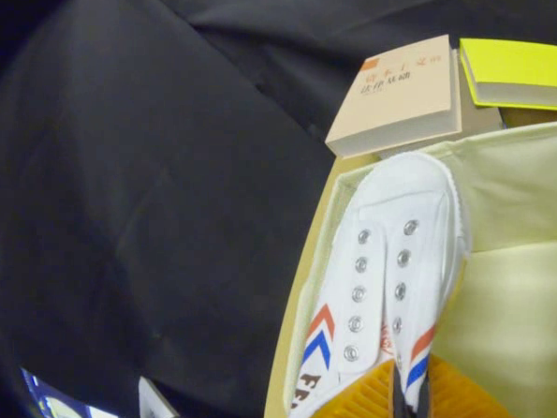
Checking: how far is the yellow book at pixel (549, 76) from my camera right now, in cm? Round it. roughly 21 cm
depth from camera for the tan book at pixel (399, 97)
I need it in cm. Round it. roughly 32 cm
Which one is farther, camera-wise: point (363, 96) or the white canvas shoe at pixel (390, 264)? point (363, 96)
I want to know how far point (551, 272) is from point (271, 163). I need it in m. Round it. roughly 0.71 m
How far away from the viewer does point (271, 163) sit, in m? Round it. roughly 0.81 m
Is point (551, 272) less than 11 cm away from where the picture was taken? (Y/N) N
